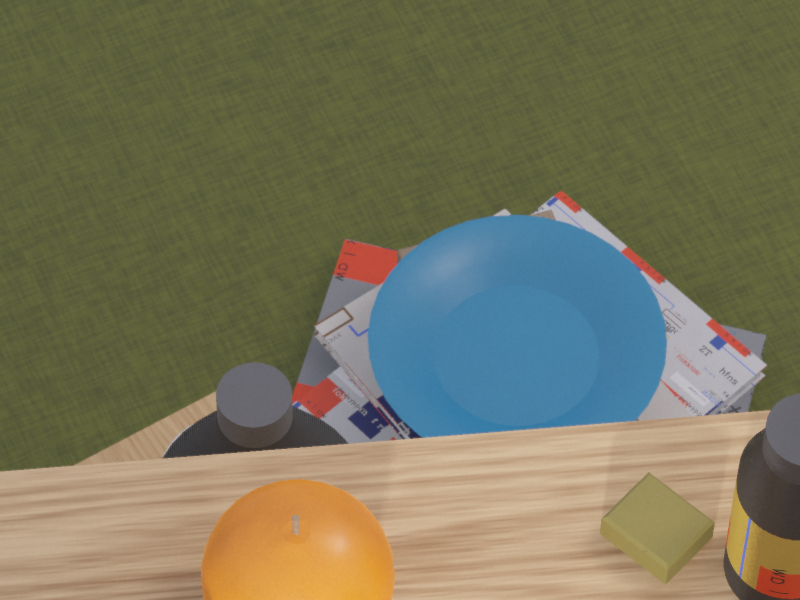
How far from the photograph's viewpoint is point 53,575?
135.9cm

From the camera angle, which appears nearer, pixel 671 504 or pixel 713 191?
pixel 671 504

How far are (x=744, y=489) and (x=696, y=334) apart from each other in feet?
1.649

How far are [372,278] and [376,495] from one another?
460 millimetres

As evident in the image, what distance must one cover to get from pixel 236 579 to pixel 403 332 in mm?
458

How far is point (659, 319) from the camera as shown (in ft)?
5.707

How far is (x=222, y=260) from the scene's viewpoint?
1.859m

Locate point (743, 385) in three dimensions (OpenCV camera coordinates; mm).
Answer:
(167, 41, 1786)

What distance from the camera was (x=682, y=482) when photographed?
138.2 cm

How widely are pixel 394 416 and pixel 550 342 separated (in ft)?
0.274

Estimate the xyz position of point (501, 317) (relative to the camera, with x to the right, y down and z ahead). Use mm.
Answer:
(48, 8, 1757)

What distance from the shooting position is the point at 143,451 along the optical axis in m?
1.797

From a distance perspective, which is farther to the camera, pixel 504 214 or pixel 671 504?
pixel 504 214

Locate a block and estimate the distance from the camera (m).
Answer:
(657, 528), 1.355 m

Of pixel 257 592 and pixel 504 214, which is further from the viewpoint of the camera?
pixel 504 214

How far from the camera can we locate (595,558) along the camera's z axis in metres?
1.364

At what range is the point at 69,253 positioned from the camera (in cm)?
186.0

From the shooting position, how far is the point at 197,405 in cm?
181.1
